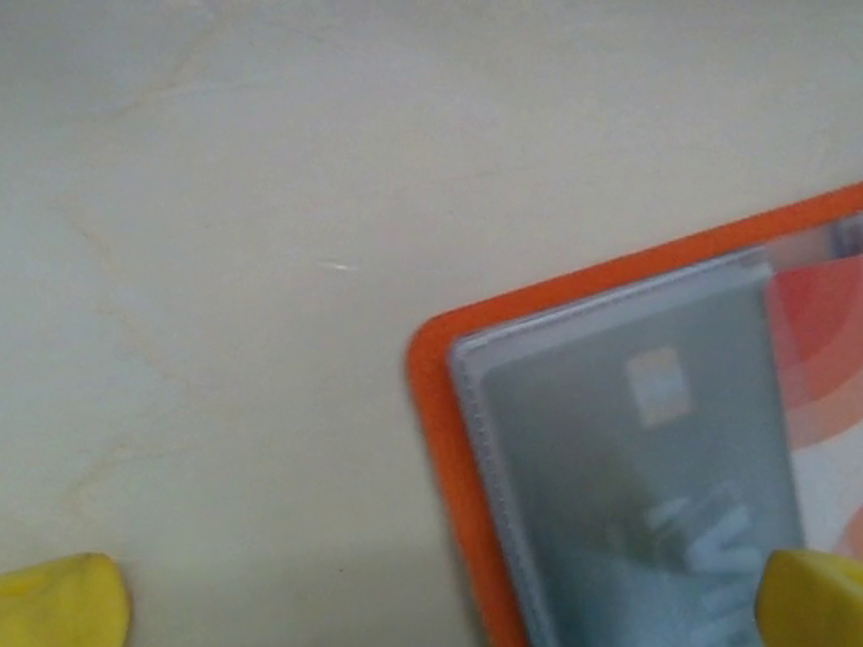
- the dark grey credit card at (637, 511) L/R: right
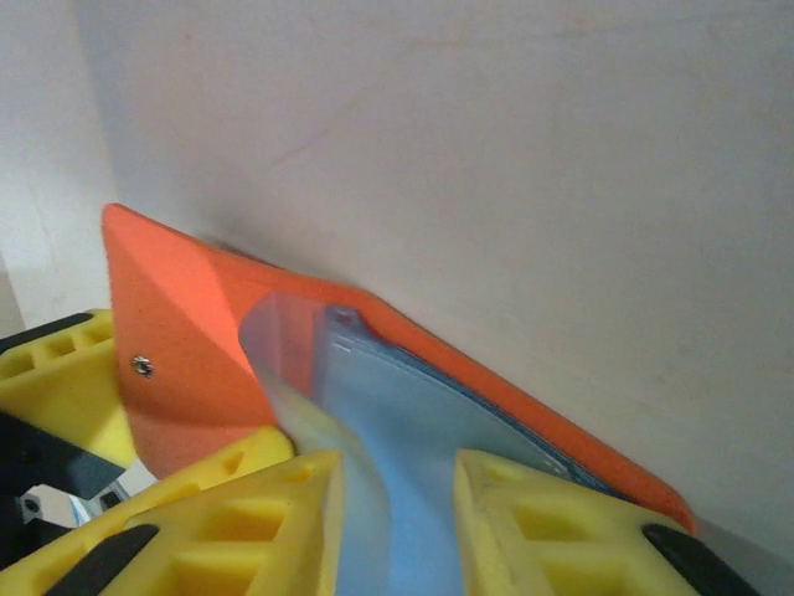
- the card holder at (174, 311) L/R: left
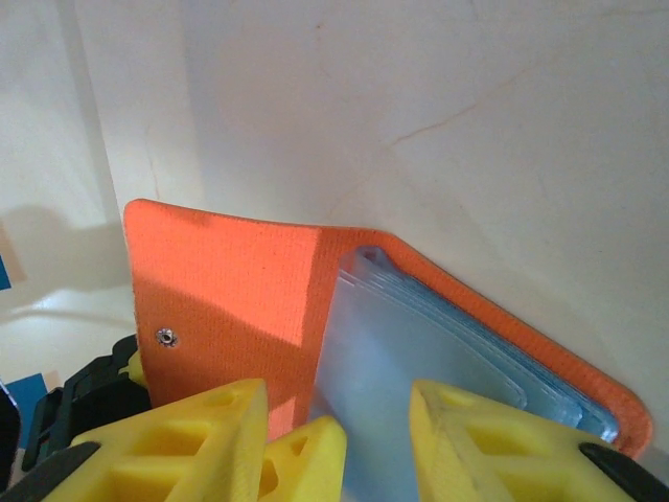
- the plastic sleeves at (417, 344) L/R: right
